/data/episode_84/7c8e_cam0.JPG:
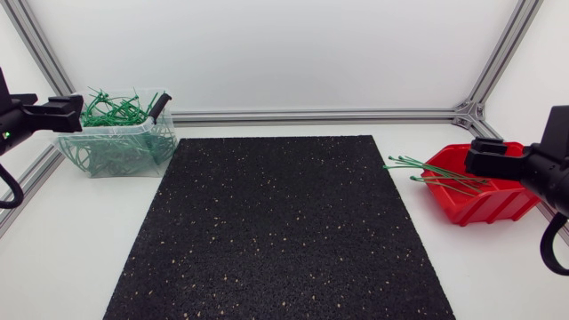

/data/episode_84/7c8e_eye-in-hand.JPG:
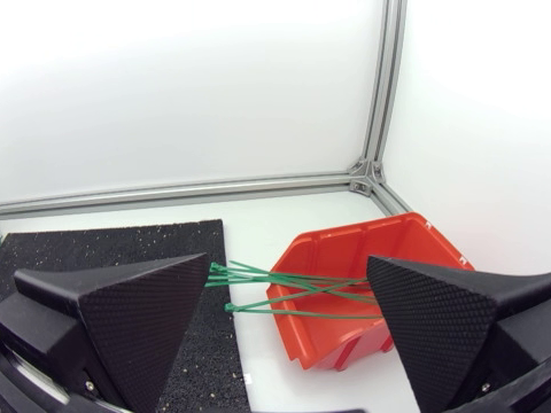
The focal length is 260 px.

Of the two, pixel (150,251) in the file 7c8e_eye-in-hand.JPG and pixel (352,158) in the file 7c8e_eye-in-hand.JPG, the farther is pixel (352,158) in the file 7c8e_eye-in-hand.JPG.
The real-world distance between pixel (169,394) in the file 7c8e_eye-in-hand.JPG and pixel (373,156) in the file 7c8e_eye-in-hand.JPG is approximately 62.4 centimetres.
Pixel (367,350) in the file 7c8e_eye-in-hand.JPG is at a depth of 26.3 centimetres.
